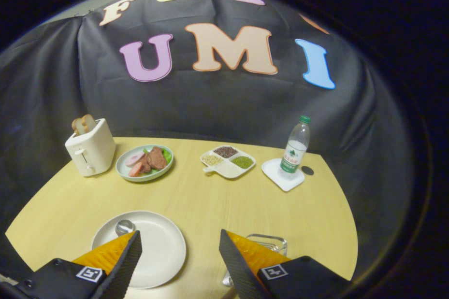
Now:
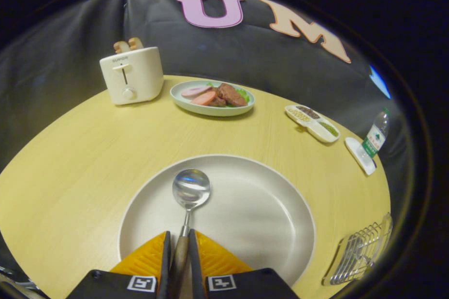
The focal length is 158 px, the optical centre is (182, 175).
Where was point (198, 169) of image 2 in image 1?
[126, 220]
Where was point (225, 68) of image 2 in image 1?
[162, 125]
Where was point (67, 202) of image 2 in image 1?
[67, 242]
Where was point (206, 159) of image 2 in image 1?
[128, 215]
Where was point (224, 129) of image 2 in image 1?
[149, 190]
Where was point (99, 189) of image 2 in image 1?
[83, 234]
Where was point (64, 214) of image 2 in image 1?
[67, 249]
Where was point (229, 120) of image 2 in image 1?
[154, 181]
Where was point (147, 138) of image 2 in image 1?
[104, 203]
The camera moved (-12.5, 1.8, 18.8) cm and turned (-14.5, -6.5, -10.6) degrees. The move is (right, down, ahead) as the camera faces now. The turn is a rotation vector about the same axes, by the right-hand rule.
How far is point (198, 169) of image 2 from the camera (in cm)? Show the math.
Same point in image 1: (126, 220)
Lens distortion: too large to triangulate
Depth by eye: about 19.2 cm
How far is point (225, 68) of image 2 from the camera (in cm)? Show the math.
Same point in image 1: (162, 125)
Lens distortion: too large to triangulate
Depth by eye: about 49.8 cm
